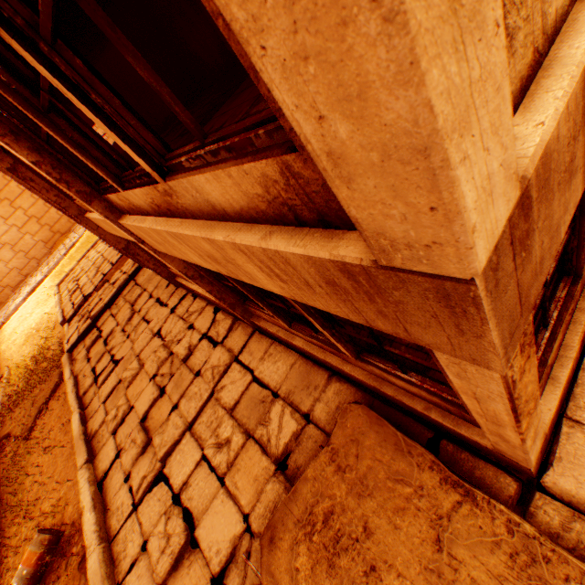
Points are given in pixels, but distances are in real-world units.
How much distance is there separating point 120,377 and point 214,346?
4179 mm

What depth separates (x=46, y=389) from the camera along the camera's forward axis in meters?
12.9

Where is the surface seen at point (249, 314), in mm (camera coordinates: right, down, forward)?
(-920, 484, 6328)

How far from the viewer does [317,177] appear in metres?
0.99

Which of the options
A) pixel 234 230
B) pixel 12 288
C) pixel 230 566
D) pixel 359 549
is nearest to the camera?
pixel 234 230

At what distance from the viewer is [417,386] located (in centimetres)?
321

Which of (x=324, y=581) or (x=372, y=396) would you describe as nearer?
(x=324, y=581)

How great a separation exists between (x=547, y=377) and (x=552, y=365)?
0.17m

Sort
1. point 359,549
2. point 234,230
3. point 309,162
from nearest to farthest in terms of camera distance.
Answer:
1. point 309,162
2. point 234,230
3. point 359,549

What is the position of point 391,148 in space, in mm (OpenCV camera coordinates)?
(192, -279, 566)

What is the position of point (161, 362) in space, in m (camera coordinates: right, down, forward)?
(-3.64, 1.94, 8.12)

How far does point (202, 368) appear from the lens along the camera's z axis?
6.87 meters

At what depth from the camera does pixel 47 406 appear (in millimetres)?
12336

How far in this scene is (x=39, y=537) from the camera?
253 inches

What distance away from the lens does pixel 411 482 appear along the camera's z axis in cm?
306

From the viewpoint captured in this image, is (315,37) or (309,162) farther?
(309,162)

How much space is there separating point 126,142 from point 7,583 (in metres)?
11.7

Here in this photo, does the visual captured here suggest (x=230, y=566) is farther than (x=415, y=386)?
Yes

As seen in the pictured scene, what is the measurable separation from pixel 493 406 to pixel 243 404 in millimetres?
4737

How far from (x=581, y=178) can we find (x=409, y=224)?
49.0 inches

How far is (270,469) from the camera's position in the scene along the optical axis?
4539mm

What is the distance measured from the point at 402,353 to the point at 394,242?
6.88 feet

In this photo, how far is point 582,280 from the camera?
308 cm
